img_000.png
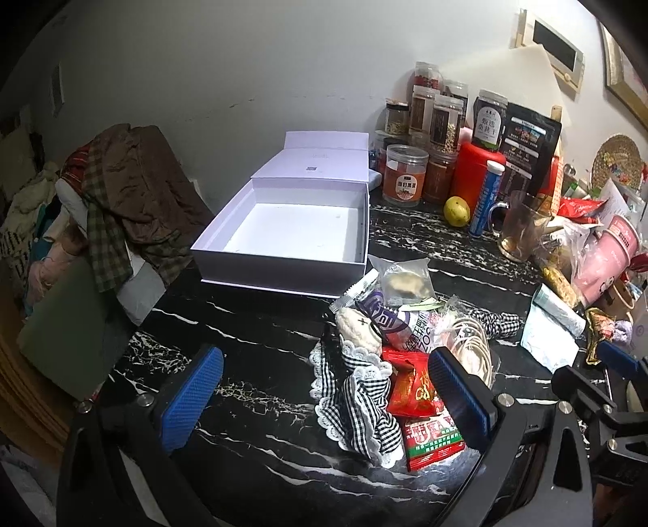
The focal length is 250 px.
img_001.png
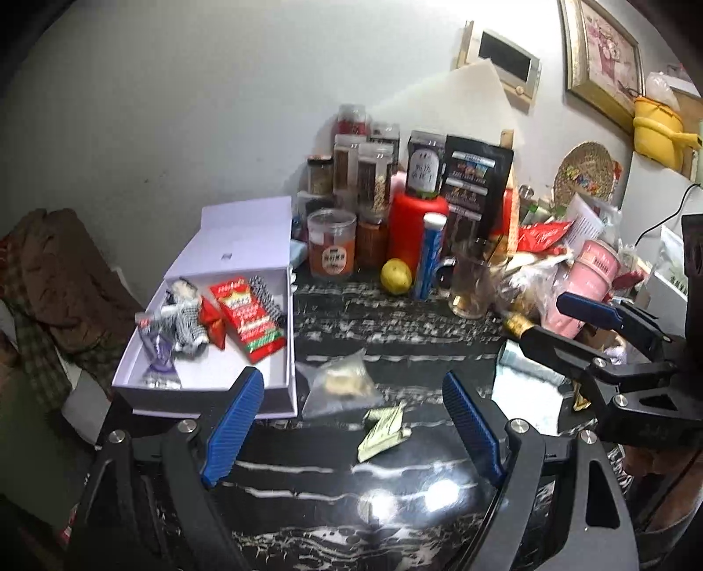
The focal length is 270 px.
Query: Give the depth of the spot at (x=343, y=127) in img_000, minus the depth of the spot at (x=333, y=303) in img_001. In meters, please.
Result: 0.163 meters
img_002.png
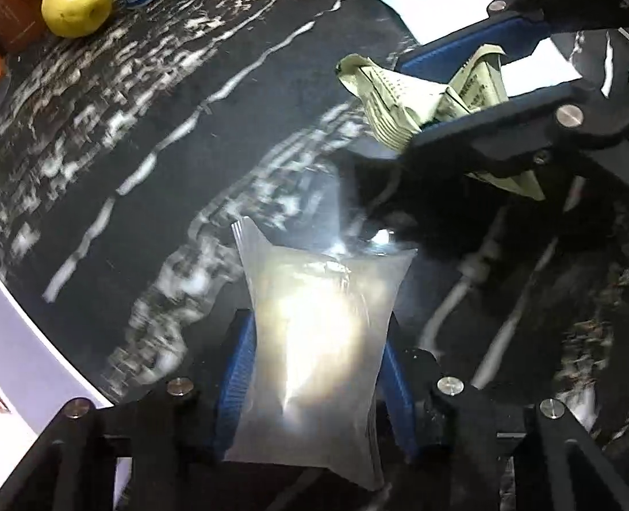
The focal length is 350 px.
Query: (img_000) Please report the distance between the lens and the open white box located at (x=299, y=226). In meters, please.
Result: 0.413 meters
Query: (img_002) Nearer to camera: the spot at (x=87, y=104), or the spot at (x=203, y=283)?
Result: The spot at (x=203, y=283)
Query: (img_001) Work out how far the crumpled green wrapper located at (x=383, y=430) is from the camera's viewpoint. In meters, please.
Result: 0.238 meters
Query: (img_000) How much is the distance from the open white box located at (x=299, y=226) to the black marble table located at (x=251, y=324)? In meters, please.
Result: 0.199 meters
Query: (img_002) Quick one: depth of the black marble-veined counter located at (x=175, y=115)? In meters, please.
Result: 0.166 meters
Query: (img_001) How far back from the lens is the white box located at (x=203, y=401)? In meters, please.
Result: 0.238 meters
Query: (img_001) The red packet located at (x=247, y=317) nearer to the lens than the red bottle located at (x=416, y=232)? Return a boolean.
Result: True
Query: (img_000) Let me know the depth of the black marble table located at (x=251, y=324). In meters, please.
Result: 0.277 meters
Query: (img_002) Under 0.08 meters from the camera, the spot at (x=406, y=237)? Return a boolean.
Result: False
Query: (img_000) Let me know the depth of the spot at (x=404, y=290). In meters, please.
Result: 0.296 meters
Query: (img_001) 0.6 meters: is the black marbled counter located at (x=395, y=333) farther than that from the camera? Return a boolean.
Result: False
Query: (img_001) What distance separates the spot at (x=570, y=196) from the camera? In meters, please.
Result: 0.452 meters
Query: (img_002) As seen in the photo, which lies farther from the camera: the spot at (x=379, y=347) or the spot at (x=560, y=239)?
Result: The spot at (x=560, y=239)
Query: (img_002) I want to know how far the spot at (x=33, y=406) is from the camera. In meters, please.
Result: 0.128 meters
